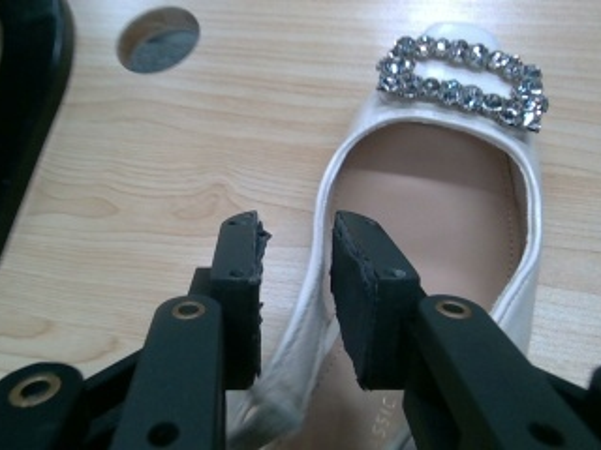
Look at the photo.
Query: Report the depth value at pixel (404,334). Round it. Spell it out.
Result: eight centimetres
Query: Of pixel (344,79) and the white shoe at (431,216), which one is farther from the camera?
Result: pixel (344,79)
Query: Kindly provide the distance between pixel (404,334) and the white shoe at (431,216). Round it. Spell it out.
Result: nine centimetres
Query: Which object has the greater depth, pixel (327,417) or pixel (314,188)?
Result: pixel (314,188)
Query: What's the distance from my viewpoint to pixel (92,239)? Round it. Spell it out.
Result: eighteen centimetres
